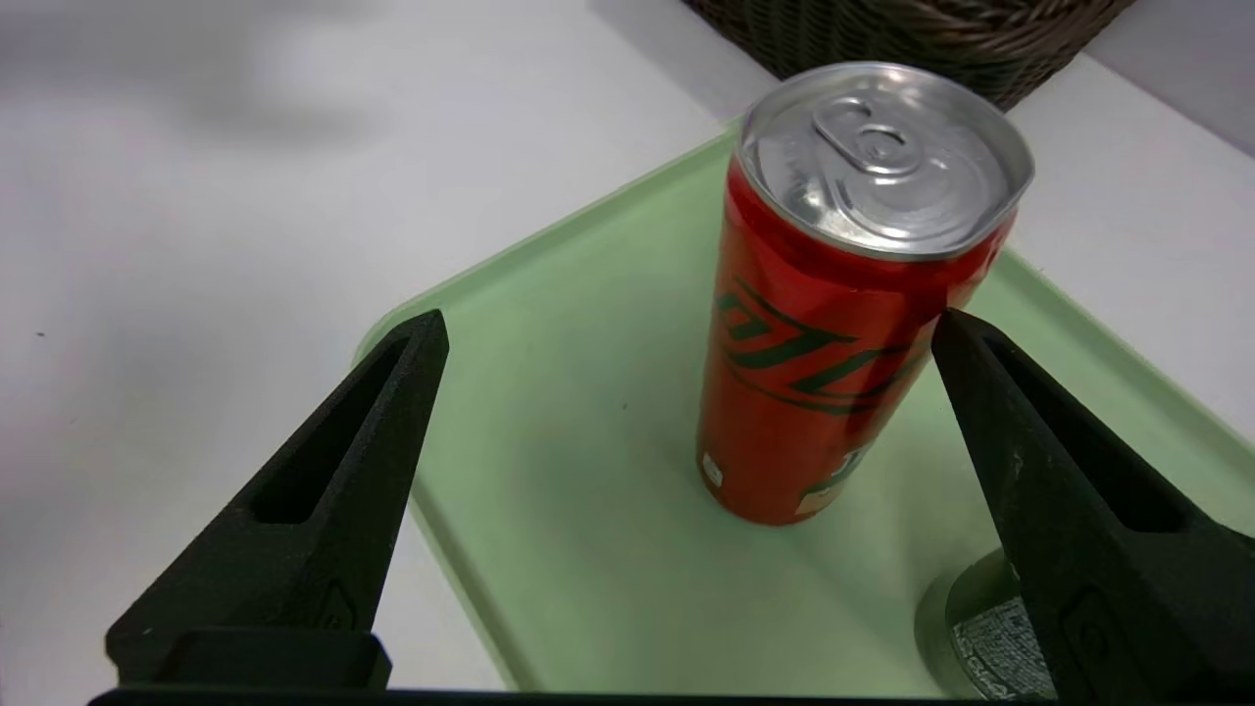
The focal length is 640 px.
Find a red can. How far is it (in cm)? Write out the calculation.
Position in the image: (833, 325)
Edges: (721, 236), (932, 342)
Apparent size = √((932 − 721)² + (342 − 236)²) = 236 px
Real size ≈ 5.2 cm
Depth = focal length × real size ÷ apparent size = 640 × 5.2 ÷ 236 = 14.1 cm
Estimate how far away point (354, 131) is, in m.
0.337
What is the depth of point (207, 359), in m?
0.270
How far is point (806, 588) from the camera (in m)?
0.225
